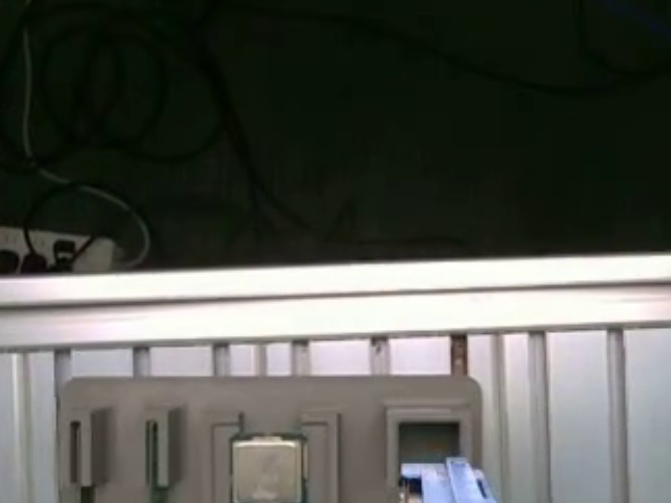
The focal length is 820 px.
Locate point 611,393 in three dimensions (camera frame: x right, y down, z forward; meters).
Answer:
(0.141, 0.072, 0.403)

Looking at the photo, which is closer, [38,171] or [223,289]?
[223,289]

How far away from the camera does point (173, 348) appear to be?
0.42 metres

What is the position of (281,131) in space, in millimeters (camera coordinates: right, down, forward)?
(-80, -180, 1288)

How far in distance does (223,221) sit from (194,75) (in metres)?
0.23

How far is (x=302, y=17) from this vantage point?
130.1 centimetres

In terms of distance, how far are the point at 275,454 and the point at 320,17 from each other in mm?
1015

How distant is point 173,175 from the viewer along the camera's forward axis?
129.7 centimetres

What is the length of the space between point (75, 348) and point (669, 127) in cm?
107.5

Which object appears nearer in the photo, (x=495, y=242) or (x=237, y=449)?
(x=237, y=449)

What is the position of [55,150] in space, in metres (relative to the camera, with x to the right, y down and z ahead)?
(-0.425, -0.151, 1.317)

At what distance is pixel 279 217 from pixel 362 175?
0.14 meters

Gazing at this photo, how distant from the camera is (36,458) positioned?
0.42 meters

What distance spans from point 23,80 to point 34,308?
1.00m

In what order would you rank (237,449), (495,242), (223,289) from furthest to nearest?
(495,242)
(223,289)
(237,449)

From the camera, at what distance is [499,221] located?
1.25 meters

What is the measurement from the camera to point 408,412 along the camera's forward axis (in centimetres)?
37.9

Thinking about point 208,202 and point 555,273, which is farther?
point 208,202

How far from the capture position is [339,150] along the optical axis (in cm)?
127.8

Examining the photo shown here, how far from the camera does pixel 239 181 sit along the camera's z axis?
1.29m

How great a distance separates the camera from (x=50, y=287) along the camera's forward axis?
16.82 inches

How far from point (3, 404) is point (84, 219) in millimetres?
912

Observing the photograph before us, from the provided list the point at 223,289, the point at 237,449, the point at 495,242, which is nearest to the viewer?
the point at 237,449
